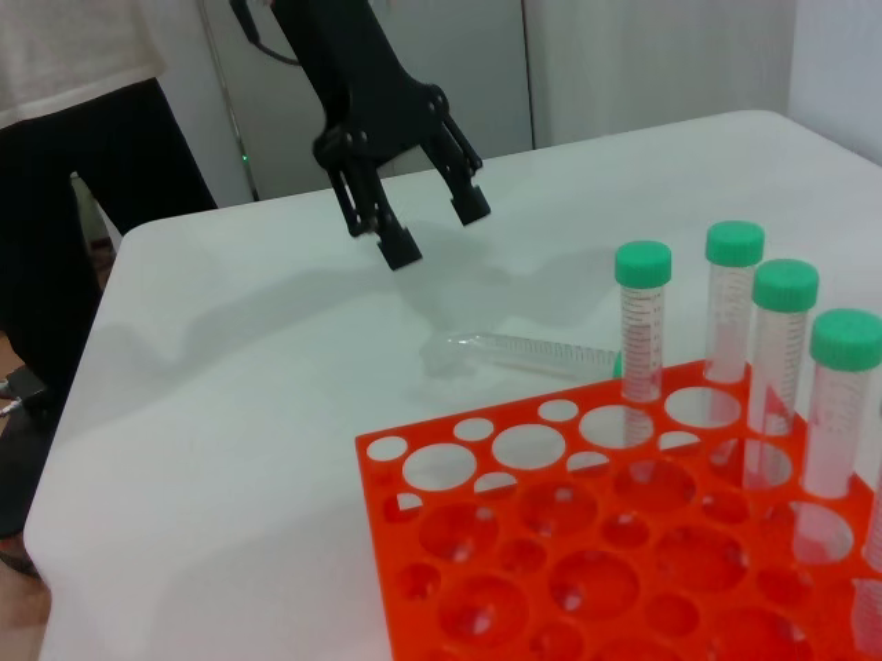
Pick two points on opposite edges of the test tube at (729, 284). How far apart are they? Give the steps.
Real size ~ 6.4 cm
Edges: (717, 382), (738, 221)
Apparent size = sqrt((738 - 717)**2 + (382 - 221)**2) = 162 px
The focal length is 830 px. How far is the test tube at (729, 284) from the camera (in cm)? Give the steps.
Distance = focal length * real size / apparent size = 830 * 6.4 / 162 = 32.8 cm
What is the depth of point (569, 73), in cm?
153.6
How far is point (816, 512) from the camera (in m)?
0.282
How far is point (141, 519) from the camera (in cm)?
41.8
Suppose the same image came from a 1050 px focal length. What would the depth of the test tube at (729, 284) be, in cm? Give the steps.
Distance = focal length * real size / apparent size = 1050 * 6.4 / 162 = 41.5 cm
